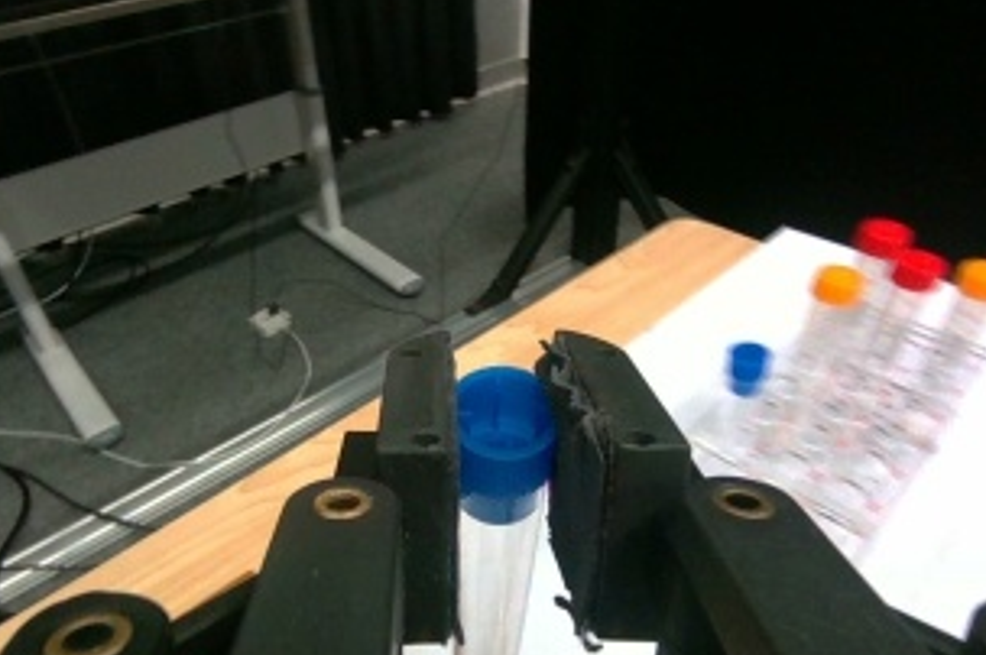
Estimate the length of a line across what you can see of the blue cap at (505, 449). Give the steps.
Real span ≈ 2.1 cm
Opposite edges: (505, 368), (505, 523)
Apparent span = 523 - 368 = 155 px
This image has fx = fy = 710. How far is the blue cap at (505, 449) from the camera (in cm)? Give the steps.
Distance from the camera = focal length * real span / apparent span = 710 * 2.1 / 155 = 9.6 cm
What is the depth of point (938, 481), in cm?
38.1
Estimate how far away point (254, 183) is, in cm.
221.9
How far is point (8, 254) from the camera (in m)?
1.387
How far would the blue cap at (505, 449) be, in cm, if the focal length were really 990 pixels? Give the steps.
Distance from the camera = focal length * real span / apparent span = 990 * 2.1 / 155 = 13.4 cm
